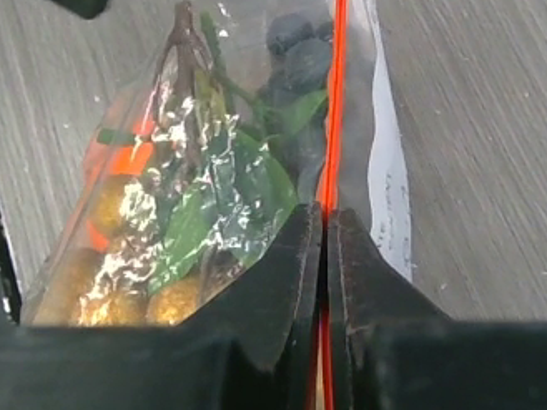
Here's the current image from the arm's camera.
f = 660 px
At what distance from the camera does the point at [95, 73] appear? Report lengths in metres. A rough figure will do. 0.39 metres
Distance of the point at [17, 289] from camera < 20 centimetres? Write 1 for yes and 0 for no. 0
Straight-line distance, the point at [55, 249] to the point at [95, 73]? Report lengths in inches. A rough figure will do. 4 inches
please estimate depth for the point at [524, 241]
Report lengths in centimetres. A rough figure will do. 35 centimetres
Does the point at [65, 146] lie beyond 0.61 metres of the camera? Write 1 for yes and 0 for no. 0
